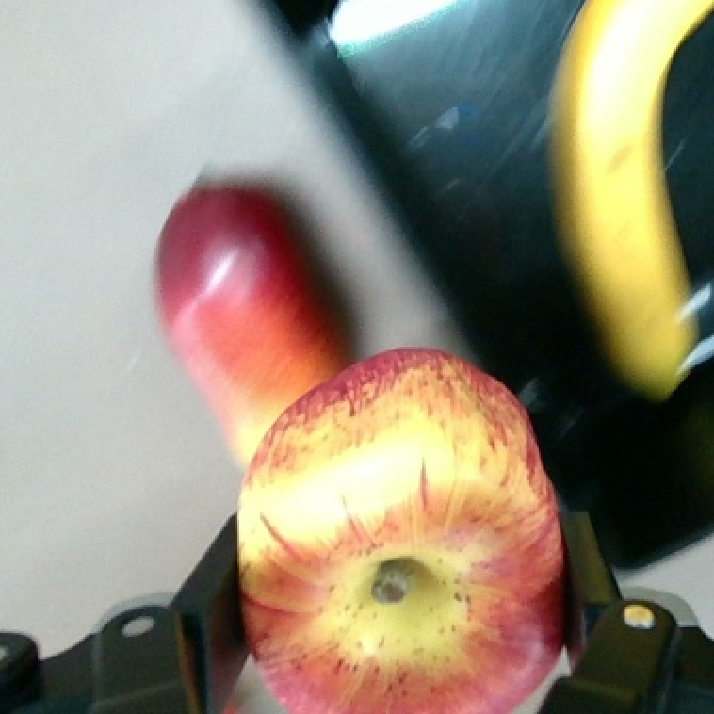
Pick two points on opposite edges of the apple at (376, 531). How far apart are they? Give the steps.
Actual size ≈ 5.8 cm
Edges: (240, 531), (558, 531)
Apparent size = 558 - 240 = 318 px
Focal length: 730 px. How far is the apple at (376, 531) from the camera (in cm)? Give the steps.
Distance = focal length * actual size / apparent size = 730 * 5.8 / 318 = 13.3 cm
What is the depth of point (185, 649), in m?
0.113
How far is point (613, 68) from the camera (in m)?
0.267
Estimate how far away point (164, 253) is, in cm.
27.7
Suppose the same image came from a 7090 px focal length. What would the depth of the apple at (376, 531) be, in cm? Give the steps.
Distance = focal length * actual size / apparent size = 7090 * 5.8 / 318 = 129.3 cm
